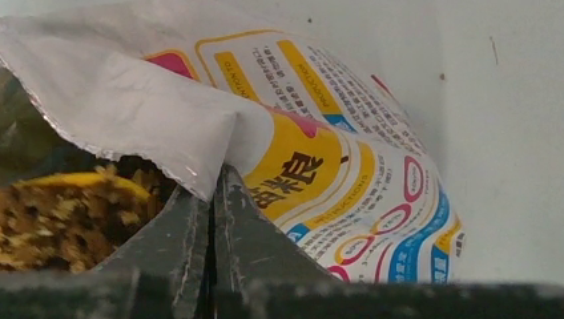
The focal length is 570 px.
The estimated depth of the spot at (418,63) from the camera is 46.7 centimetres.
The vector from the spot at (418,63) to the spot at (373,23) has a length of 5.3 centimetres.
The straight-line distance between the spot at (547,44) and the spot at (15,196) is 41.6 centimetres.
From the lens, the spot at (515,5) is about 47.6 centimetres away.
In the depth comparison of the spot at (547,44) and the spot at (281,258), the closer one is the spot at (281,258).
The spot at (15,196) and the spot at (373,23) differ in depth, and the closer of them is the spot at (15,196).
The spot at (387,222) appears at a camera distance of 22.5 centimetres.
